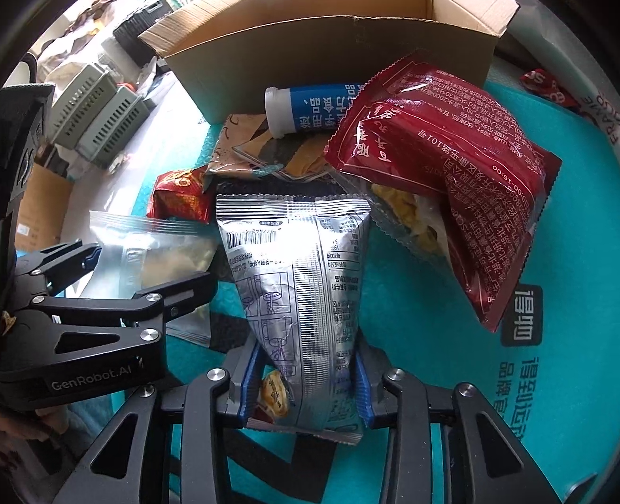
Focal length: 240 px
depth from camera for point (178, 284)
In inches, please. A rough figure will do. 4 inches, roughly.
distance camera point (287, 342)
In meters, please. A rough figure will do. The depth is 0.08 meters.
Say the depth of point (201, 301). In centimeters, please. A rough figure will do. Point (201, 301) sits about 12 centimeters away.
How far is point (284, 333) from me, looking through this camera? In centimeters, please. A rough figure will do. It's about 8 centimeters away.
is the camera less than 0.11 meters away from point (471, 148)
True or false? True
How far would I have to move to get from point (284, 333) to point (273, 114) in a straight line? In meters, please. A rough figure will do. Around 0.11 meters.
